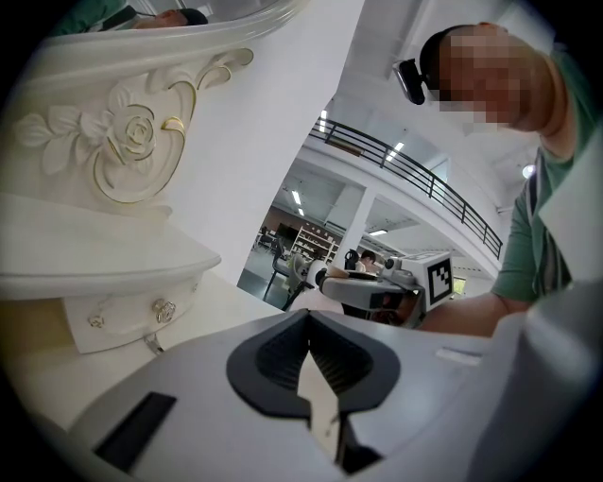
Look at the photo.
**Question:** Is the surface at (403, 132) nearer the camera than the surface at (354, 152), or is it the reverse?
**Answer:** surface at (354, 152)

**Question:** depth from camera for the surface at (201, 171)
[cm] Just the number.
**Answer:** 23

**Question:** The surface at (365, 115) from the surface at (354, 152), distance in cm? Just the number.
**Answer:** 227

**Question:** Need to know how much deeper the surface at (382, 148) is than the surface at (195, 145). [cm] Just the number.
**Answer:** 254

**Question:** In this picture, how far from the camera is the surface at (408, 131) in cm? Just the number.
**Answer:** 302

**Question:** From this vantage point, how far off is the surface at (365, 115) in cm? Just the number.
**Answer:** 336

